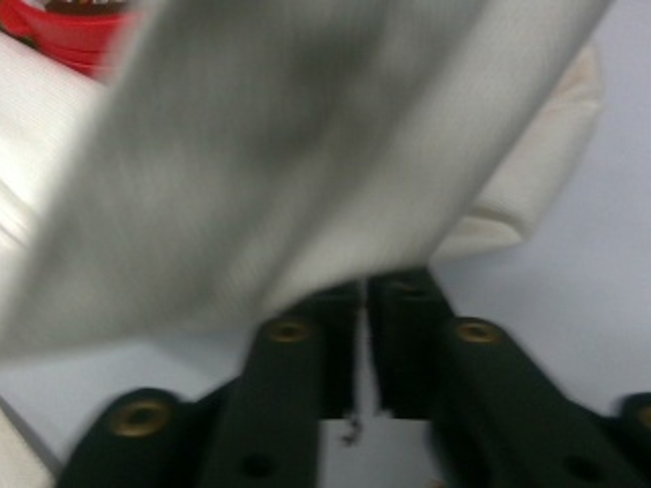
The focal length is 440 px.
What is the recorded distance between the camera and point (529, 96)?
0.091 meters

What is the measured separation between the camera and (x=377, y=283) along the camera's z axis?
0.288ft

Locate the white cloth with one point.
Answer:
[289,171]

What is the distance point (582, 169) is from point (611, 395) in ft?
0.259

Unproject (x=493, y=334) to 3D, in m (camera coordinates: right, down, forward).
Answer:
(0.027, 0.014, 0.071)

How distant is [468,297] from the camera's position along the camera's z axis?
134mm

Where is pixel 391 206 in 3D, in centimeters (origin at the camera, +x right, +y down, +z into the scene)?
(1.4, -0.8, 9.4)

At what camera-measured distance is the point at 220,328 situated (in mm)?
115

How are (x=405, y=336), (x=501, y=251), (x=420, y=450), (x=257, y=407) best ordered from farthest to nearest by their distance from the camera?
(x=501, y=251) → (x=420, y=450) → (x=405, y=336) → (x=257, y=407)

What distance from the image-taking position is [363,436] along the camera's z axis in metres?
0.117

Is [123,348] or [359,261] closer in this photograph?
[359,261]

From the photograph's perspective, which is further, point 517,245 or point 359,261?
point 517,245

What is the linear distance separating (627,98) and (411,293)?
15.5 centimetres

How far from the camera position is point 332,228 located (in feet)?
0.314

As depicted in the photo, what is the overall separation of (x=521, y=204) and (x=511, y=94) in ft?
0.176

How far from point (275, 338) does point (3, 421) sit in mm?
104

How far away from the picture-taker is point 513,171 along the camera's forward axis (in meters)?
0.135

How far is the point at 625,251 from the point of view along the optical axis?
0.144 metres
